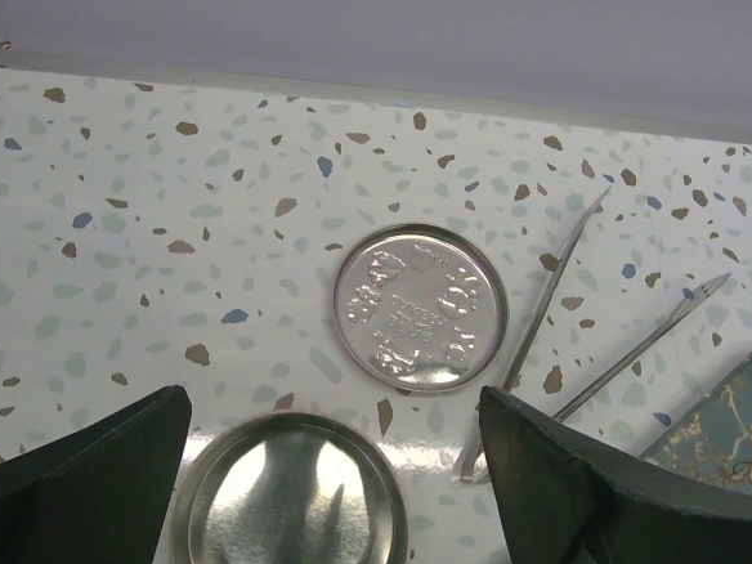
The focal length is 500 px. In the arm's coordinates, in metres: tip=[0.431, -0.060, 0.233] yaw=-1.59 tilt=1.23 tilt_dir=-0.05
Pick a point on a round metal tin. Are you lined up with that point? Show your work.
Round metal tin: pixel (421, 305)
Going straight down, the gripper lands at: (315, 463)
Error right in the picture ≈ 0.080 m
Error up in the picture ≈ 0.122 m
Picture right, in the arm's axes = (cos(yaw), sin(yaw)) = (cos(-1.59), sin(-1.59)) = (-0.019, -1.000)
Picture up, in the arm's axes = (-sin(yaw), cos(yaw)) = (1.000, -0.019)
Move = error right * picture right + error up * picture up = 0.080 * (-0.019, -1.000) + 0.122 * (1.000, -0.019) = (0.120, -0.082) m
Goal = tip + move = (0.431, -0.060) + (0.120, -0.082) = (0.551, -0.142) m
Length of the move = sqrt(0.120^2 + (-0.082)^2) = 0.145 m
Lined up (within 0.02 m)? 0.145 >= 0.02, so no
